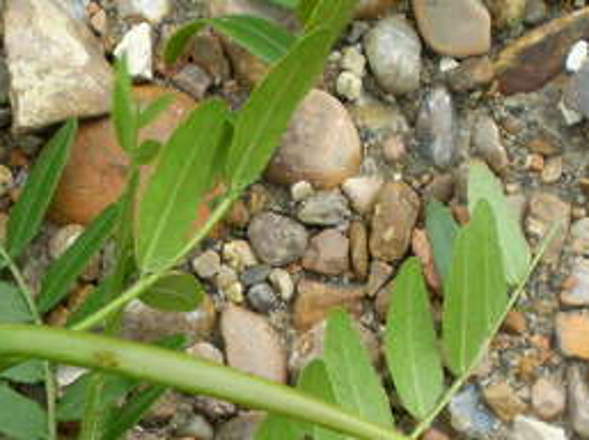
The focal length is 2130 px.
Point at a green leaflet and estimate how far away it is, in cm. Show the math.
Position in the image: (473, 292)
Opposite edges: (461, 374), (487, 205)
Size in the image = √((487 − 461)² + (374 − 205)²) = 171 px
True size ≈ 3.1 cm
Depth = focal length × true size / size in the image = 2130 × 3.1 / 171 = 38.6 cm
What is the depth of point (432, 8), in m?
0.439
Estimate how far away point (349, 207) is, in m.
0.439
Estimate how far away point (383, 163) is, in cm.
44.1
